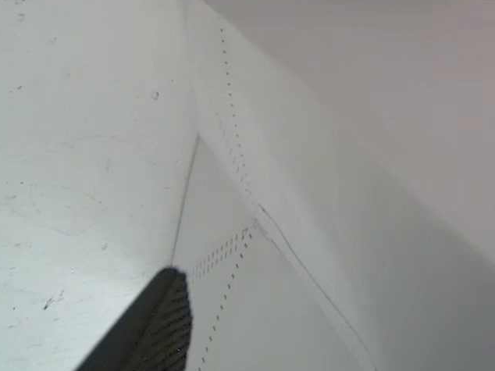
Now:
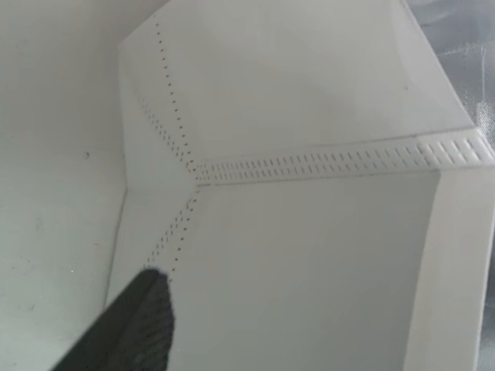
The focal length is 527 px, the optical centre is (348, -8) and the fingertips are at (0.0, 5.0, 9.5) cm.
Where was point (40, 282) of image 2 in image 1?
[112, 223]
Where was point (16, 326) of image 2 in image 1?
[91, 263]
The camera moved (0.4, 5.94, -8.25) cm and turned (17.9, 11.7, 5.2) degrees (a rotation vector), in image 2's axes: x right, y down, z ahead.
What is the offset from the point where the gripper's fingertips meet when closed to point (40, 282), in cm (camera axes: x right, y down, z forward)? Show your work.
In image 1: (112, 223)
Lens distortion: small
Corrected for the turn = (112, 223) rotated by (-17.9, -11.7, -5.2) degrees = (-77, 555)
Disparity in y = 555 - 282 = 273 px
Pixels from centre = 555 - (-8) = 563 px
Depth = (focal length · move down - pixels from centre · move ahead) / disparity = (527 · 5.94 - 563 · (-8.25)) / 273 = (3130.38 - (-4644.75)) / 273 = 7775.13 / 273 = 28.5 cm
Right of the camera ≈ -16.7 cm
Down from the camera ≈ 14.7 cm
From the fingertips = (right, down, depth) - fingertips = (-16.7, 14.7, 28.5) - (0.0, 5.0, 9.5) = (-16.7, 9.7, 19.0) cm
Would closing now pinch that exact spot? no
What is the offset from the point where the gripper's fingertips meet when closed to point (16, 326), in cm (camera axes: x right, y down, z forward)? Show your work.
In image 1: (91, 263)
Lens distortion: small
Corrected for the turn = (91, 263) rotated by (-17.9, -11.7, -5.2) degrees = (-120, 639)
Disparity in y = 639 - 326 = 313 px
Pixels from centre = 639 - (-8) = 647 px
Depth = (focal length · move down - pixels from centre · move ahead) / disparity = (527 · 5.94 - 647 · (-8.25)) / 313 = (3130.38 - (-5337.75)) / 313 = 8468.13 / 313 = 27.1 cm
Right of the camera ≈ -17.1 cm
Down from the camera ≈ 16.1 cm
From the fingertips = (right, down, depth) - fingertips = (-17.1, 16.1, 27.1) - (0.0, 5.0, 9.5) = (-17.1, 11.1, 17.6) cm
Would closing now pinch that exact spot? no
